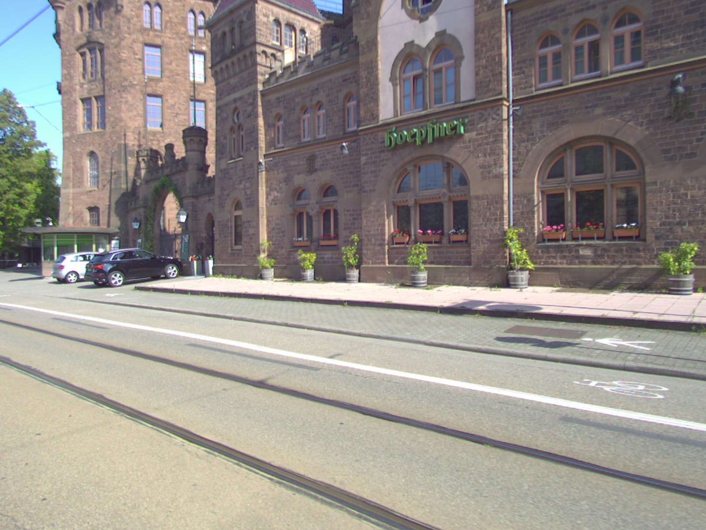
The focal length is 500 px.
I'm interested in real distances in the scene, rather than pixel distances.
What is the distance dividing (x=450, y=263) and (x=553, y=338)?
6.82 meters

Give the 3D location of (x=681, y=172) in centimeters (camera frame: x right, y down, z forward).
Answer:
(763, -210, 1208)

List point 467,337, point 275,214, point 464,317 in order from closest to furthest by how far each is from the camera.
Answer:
point 467,337 → point 464,317 → point 275,214

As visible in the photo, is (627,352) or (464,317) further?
(464,317)

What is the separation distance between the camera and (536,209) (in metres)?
14.1

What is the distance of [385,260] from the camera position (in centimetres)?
1674

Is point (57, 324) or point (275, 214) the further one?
point (275, 214)

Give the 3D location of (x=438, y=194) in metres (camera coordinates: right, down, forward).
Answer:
(2.68, -2.15, 15.78)

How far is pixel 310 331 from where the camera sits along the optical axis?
10.4 metres

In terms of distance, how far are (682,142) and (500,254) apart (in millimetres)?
4843

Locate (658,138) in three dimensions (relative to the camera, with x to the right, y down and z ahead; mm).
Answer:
(7261, -2940, 12314)

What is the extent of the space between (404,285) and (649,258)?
6.57 m

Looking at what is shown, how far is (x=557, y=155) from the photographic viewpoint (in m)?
13.9

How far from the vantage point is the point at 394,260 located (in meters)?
16.7

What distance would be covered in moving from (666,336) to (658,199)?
16.8ft

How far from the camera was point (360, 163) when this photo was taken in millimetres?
17799

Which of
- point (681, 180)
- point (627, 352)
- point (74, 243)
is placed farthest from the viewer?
point (74, 243)

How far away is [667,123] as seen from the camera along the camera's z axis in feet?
40.0

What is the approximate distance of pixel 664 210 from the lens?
12.3m

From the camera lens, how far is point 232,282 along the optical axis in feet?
68.2

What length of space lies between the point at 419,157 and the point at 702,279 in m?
7.91

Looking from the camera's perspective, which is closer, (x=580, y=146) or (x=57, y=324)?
(x=57, y=324)

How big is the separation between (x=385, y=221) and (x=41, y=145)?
61.4 metres
